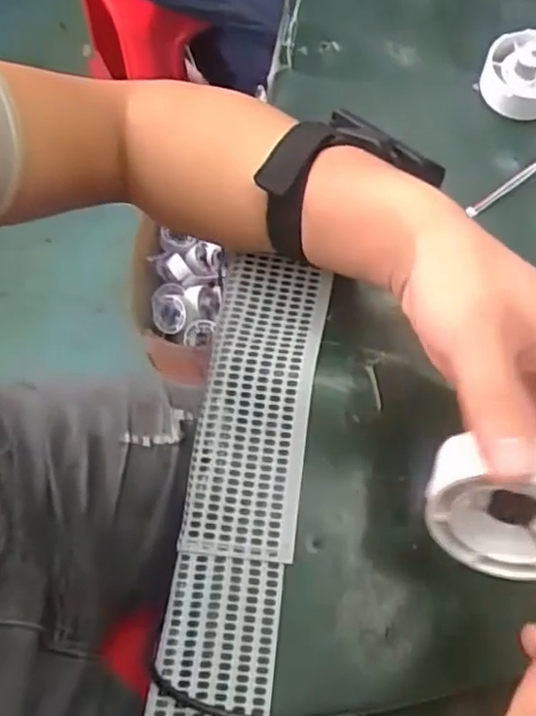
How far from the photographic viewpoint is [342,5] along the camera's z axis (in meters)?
0.524

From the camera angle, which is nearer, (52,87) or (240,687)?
(240,687)

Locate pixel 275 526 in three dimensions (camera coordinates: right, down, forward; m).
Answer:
(0.004, 0.083, 0.344)

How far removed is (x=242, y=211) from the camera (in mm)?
351

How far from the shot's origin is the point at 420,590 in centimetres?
33.3

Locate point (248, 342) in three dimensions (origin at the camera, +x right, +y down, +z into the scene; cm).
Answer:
(-1.1, -0.9, 37.9)

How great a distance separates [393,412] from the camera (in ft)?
1.147

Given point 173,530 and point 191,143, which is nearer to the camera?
point 191,143

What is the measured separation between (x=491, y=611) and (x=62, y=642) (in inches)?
11.92

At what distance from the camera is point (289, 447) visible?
0.358m

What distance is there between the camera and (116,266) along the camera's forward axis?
4.312 ft

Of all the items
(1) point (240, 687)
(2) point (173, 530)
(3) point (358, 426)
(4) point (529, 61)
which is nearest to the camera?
(1) point (240, 687)

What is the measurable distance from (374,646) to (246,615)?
0.062 meters

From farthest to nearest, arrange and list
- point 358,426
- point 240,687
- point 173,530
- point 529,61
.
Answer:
point 173,530
point 529,61
point 358,426
point 240,687

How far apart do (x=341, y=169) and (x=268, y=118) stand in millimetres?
64

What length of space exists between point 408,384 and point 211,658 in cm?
16.3

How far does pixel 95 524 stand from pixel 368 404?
0.896 feet

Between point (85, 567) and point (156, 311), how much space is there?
1.716 feet

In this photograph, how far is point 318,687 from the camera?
318 mm

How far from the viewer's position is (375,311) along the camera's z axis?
376 mm

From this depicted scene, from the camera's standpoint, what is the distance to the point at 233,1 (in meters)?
0.800

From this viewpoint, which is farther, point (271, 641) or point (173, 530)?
point (173, 530)

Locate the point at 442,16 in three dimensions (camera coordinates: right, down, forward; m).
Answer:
(0.143, -0.279, 0.517)
